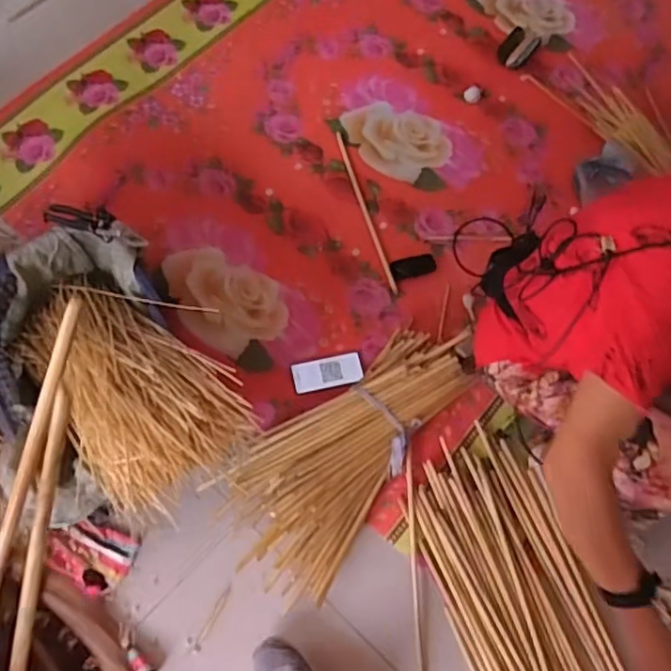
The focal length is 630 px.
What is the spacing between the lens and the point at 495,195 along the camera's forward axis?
1637 mm

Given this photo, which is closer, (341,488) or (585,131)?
(341,488)

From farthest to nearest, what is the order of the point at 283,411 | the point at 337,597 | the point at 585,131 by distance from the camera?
the point at 585,131 > the point at 283,411 > the point at 337,597

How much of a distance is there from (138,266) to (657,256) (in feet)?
2.986

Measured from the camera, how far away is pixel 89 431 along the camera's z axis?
3.216 feet

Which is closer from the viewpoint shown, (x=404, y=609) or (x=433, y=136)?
(x=404, y=609)

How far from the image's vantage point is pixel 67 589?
43.9cm

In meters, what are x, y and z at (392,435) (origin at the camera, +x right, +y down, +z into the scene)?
(0.114, 0.201, 1.275)

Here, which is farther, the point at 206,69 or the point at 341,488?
the point at 206,69

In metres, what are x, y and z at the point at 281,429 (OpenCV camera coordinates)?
(-0.112, 0.195, 1.313)

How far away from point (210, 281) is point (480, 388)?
2.167ft

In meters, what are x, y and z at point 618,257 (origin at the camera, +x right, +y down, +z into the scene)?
(0.381, -0.104, 0.852)

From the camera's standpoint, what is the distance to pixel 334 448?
1241 millimetres

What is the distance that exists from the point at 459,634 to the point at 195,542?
543 millimetres

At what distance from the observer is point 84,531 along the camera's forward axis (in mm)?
1272

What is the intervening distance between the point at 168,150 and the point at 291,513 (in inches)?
39.47

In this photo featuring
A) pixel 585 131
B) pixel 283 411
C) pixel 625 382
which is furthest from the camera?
pixel 585 131

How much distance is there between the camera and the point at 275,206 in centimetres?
162.0

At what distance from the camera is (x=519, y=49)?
182.7 cm

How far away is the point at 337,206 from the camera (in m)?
1.631

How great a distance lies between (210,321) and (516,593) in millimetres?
850

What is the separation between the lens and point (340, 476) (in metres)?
1.249

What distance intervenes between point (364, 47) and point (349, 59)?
6.7 cm
